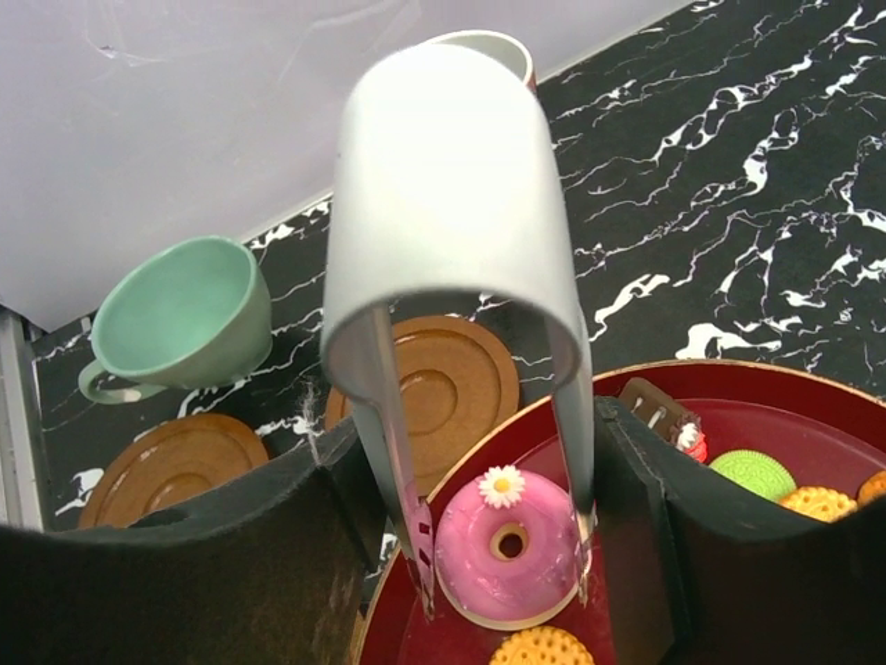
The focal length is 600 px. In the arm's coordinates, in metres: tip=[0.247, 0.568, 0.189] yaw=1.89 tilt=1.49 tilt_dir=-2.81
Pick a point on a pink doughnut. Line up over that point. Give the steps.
Pink doughnut: at (507, 574)
Spot straight below the gripper: (491, 409)
Offset right in the image ≈ -0.021 m (as if seen from straight overhead; perspective puts the point's pixel right of the landing spot)
Offset up in the image ≈ -0.007 m
Image right, in the arm's axes = (cos(yaw), sin(yaw)) = (cos(1.89), sin(1.89)) = (-0.314, 0.949)
Image up, in the arm's axes = (-sin(yaw), cos(yaw)) = (-0.949, -0.314)
Move = offset right × image right + offset up × image up = -0.021 × (-0.314, 0.949) + (-0.007) × (-0.949, -0.314) = (0.013, -0.018) m
Target = tip + move = (0.247, 0.568) + (0.013, -0.018) = (0.260, 0.550) m
Distance to move = √(0.013² + (-0.018)²) = 0.022 m
Lined up already (within 0.02 m)? 0.022 ≥ 0.02, so no
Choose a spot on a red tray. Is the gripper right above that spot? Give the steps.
Red tray: at (780, 412)
Spot straight below the gripper: (491, 409)
Offset right in the image ≈ 0.113 m
Offset up in the image ≈ 0.069 m
Image right, in the arm's axes = (cos(yaw), sin(yaw)) = (cos(1.89), sin(1.89)) = (-0.314, 0.949)
Image up, in the arm's axes = (-sin(yaw), cos(yaw)) = (-0.949, -0.314)
Move = offset right × image right + offset up × image up = 0.113 × (-0.314, 0.949) + 0.069 × (-0.949, -0.314) = (-0.101, 0.086) m
Target = tip + move = (0.247, 0.568) + (-0.101, 0.086) = (0.146, 0.654) m
Distance to move = √((-0.101)² + 0.086²) = 0.133 m
Lined up (within 0.02 m)? 0.133 ≥ 0.02, so no
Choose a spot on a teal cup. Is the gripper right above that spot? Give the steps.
Teal cup: at (161, 326)
Spot straight below the gripper: (491, 409)
Offset right in the image ≈ -0.228 m
Offset up in the image ≈ 0.141 m
Image right, in the arm's axes = (cos(yaw), sin(yaw)) = (cos(1.89), sin(1.89)) = (-0.314, 0.949)
Image up, in the arm's axes = (-sin(yaw), cos(yaw)) = (-0.949, -0.314)
Move = offset right × image right + offset up × image up = -0.228 × (-0.314, 0.949) + 0.141 × (-0.949, -0.314) = (-0.062, -0.261) m
Target = tip + move = (0.247, 0.568) + (-0.062, -0.261) = (0.185, 0.307) m
Distance to move = √((-0.062)² + (-0.261)²) = 0.268 m
Lined up (within 0.02 m)? 0.268 ≥ 0.02, so no
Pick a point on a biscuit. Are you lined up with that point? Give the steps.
Biscuit: at (825, 504)
Spot straight below the gripper: (491, 409)
Offset right in the image ≈ 0.118 m
Offset up in the image ≈ 0.016 m (as if seen from straight overhead; perspective puts the point's pixel below the landing spot)
Image right, in the arm's axes = (cos(yaw), sin(yaw)) = (cos(1.89), sin(1.89)) = (-0.314, 0.949)
Image up, in the arm's axes = (-sin(yaw), cos(yaw)) = (-0.949, -0.314)
Move = offset right × image right + offset up × image up = 0.118 × (-0.314, 0.949) + 0.016 × (-0.949, -0.314) = (-0.052, 0.107) m
Target = tip + move = (0.247, 0.568) + (-0.052, 0.107) = (0.195, 0.675) m
Distance to move = √((-0.052)² + 0.107²) = 0.119 m
Lined up (within 0.02 m)? 0.119 ≥ 0.02, so no
